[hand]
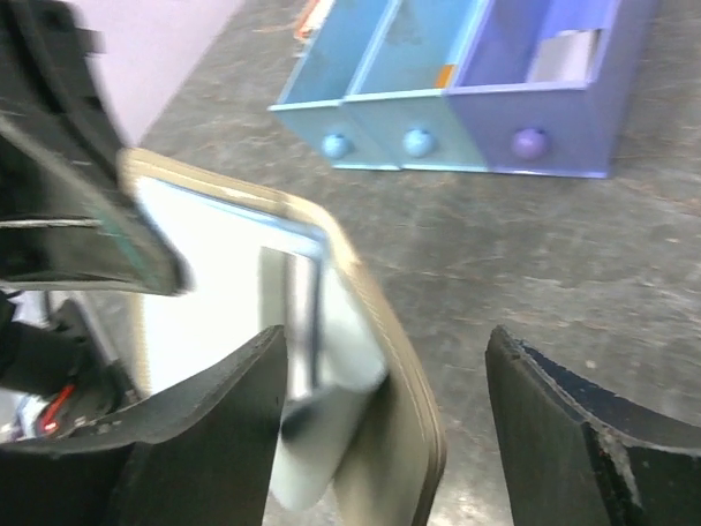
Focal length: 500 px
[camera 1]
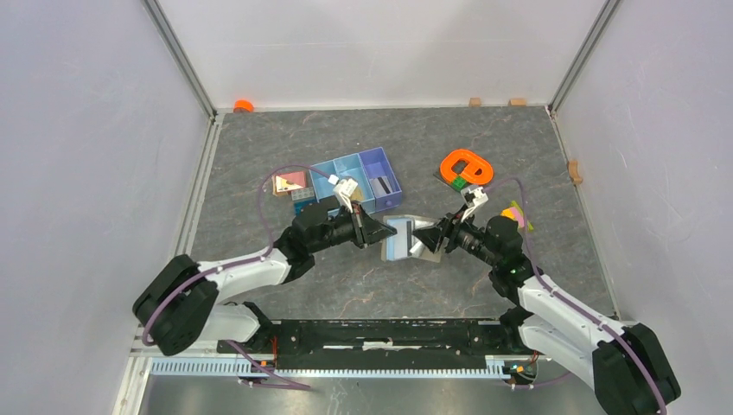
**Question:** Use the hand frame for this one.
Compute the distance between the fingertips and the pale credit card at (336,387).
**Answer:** 21 millimeters

